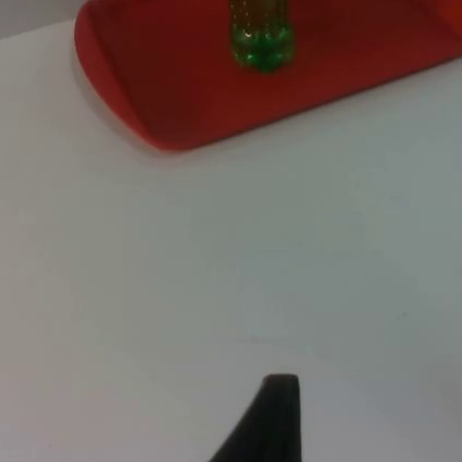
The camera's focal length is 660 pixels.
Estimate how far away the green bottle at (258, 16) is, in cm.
60.1
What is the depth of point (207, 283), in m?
0.484
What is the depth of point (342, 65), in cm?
63.6
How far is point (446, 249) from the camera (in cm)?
50.0
